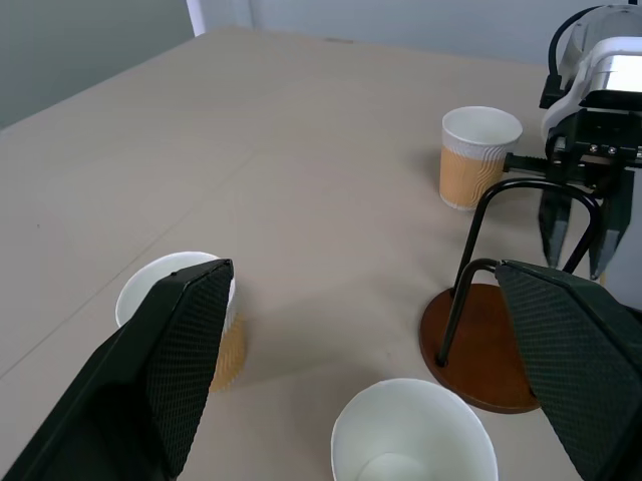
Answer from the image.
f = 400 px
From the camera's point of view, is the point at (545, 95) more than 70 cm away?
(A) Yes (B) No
(B) No
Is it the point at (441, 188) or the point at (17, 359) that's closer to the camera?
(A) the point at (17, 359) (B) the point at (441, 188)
(A) the point at (17, 359)
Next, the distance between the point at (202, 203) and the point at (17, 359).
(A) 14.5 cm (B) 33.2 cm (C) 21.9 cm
(C) 21.9 cm
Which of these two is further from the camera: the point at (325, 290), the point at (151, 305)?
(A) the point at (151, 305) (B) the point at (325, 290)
(B) the point at (325, 290)
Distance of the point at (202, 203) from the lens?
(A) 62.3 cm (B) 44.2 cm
(B) 44.2 cm
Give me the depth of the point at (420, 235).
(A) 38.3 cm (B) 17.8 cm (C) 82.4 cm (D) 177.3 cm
(A) 38.3 cm
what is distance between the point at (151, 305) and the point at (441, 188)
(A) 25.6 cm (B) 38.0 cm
(B) 38.0 cm
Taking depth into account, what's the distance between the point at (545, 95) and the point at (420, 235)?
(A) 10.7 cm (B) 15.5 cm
(B) 15.5 cm
